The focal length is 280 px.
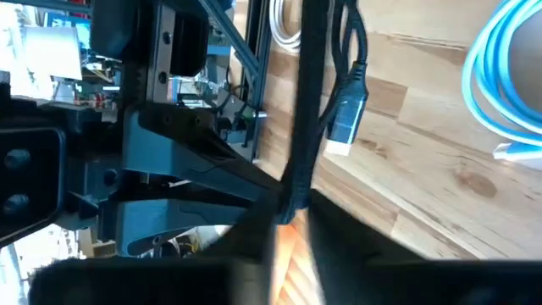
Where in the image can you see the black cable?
(291,183)

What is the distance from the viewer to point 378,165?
344 mm

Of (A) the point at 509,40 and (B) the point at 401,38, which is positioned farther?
(B) the point at 401,38

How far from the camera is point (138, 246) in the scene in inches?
5.25

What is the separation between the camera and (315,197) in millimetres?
96

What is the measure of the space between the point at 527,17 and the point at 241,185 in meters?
0.25

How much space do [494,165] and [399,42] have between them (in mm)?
158

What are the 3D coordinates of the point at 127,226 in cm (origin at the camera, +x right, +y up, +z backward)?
(-6.9, -3.4, -13.0)

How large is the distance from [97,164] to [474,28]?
30.8 cm

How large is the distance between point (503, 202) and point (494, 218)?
0.02 metres

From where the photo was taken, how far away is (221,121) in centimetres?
58.7

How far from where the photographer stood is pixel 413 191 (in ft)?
1.01

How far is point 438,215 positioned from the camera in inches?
11.28

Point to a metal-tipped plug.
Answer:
[344,127]

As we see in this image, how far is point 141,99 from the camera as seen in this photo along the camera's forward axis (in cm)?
13.8

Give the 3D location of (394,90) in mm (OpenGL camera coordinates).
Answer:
(140, 75, -315)

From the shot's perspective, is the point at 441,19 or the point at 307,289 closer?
the point at 441,19

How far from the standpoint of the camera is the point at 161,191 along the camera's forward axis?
0.451ft

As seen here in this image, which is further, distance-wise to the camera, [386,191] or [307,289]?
[307,289]
